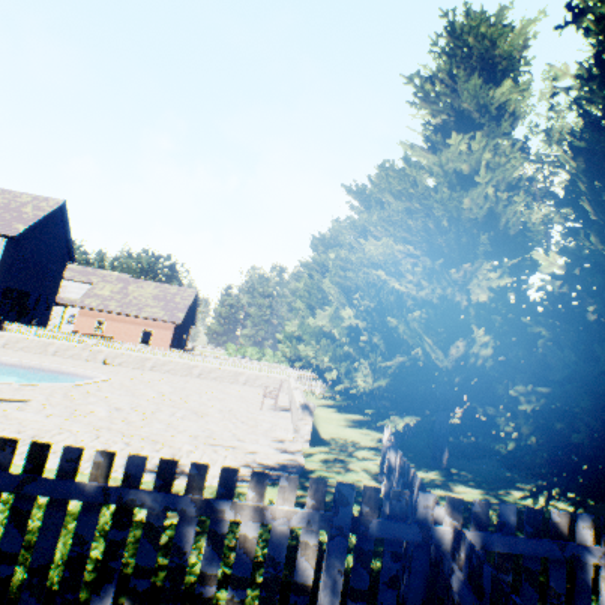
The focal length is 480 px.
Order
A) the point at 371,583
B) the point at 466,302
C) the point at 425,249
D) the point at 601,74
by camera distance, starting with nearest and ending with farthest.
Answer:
the point at 371,583
the point at 601,74
the point at 466,302
the point at 425,249

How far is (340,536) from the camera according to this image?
11.5ft

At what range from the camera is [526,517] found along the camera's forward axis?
364cm

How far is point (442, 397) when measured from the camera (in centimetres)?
1301

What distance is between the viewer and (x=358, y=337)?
42.8 feet

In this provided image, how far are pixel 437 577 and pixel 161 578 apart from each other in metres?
2.84

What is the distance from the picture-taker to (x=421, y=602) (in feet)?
11.7

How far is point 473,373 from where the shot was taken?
12657mm

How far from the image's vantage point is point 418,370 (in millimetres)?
12181

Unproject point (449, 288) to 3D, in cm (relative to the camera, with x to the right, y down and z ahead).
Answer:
(369, -37, 1164)

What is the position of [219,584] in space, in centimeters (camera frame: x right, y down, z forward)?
(-73, 261, 510)

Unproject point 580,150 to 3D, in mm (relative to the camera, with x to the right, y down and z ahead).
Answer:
(4472, -2425, 6989)

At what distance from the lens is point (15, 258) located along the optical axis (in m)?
38.4

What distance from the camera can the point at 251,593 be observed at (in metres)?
5.11

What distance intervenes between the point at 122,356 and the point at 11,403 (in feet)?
49.9

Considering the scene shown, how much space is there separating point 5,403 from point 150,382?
9742 millimetres

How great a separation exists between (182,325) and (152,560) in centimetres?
5826

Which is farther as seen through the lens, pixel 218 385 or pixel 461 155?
pixel 218 385

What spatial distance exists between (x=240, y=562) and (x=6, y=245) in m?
39.5

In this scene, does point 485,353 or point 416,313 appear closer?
point 485,353

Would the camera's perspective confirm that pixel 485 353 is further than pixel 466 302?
No

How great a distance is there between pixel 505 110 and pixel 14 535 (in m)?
13.9

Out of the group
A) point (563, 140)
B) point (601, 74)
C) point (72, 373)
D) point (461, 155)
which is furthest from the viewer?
point (563, 140)
